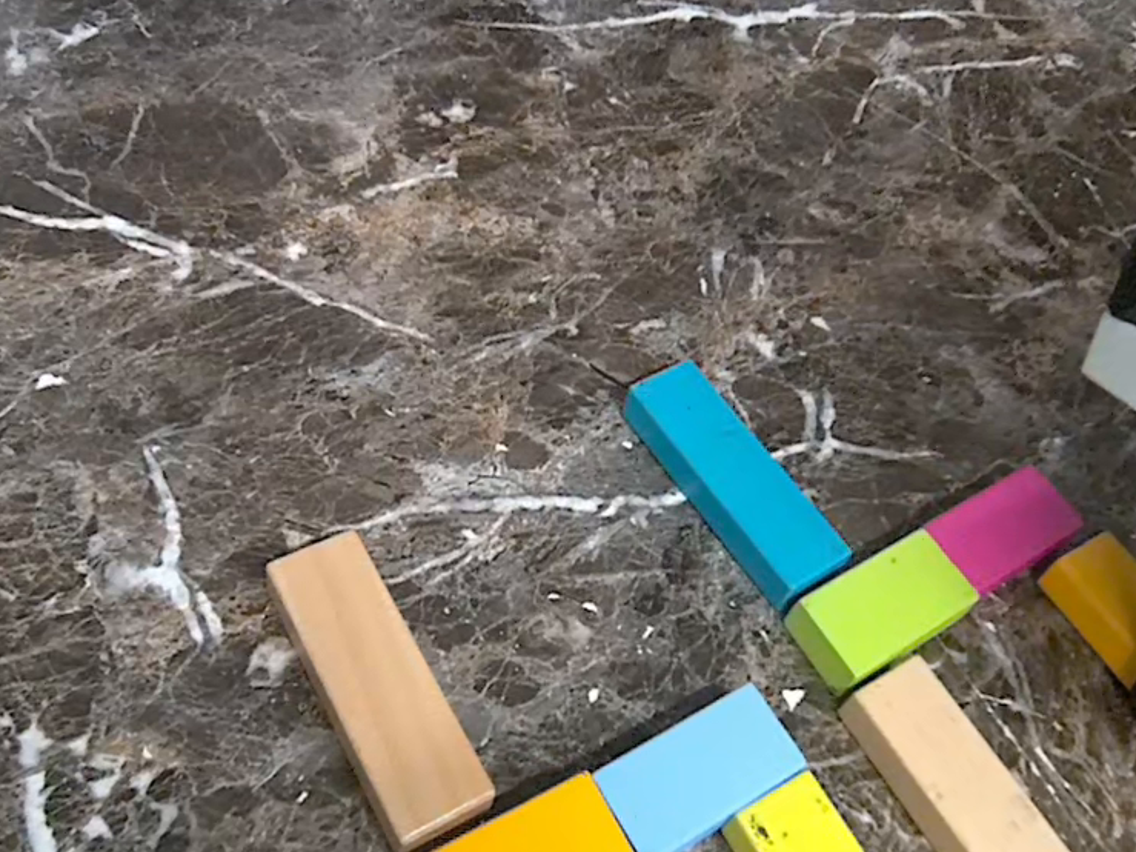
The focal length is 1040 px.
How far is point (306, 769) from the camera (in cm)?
29.0
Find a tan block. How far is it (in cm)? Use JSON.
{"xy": [975, 817], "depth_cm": 30.7}
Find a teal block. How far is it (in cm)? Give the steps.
Position in the image: (735, 477)
Edge pixels: (645, 379), (817, 584)
Size in pixels = √((817 − 645)² + (584 − 379)²) = 268 px
Physical size ≈ 9.1 cm
Distance from the camera = focal length × physical size / size in pixels = 1040 × 9.1 / 268 = 35.3 cm
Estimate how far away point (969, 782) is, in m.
0.312
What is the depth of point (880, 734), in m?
0.318
